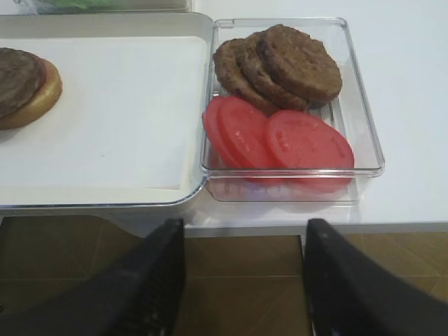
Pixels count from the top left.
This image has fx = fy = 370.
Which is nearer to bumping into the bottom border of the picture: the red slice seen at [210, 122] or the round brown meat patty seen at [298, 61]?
The red slice
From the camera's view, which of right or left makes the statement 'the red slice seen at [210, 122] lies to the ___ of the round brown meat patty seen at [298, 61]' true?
Left
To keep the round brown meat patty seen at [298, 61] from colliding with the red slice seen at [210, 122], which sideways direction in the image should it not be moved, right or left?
Left
